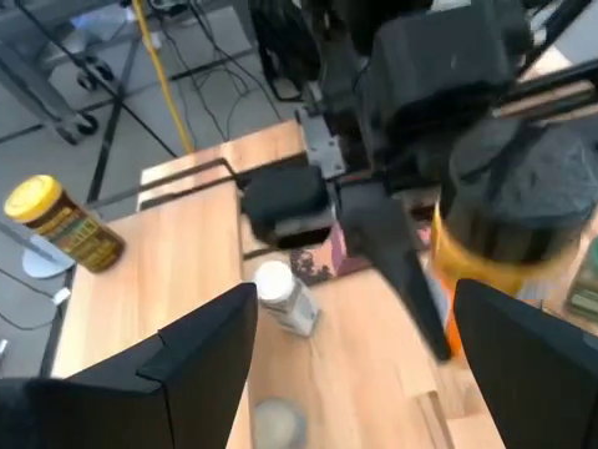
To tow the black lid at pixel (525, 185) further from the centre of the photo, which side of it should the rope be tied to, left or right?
Right.
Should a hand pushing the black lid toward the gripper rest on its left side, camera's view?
No.
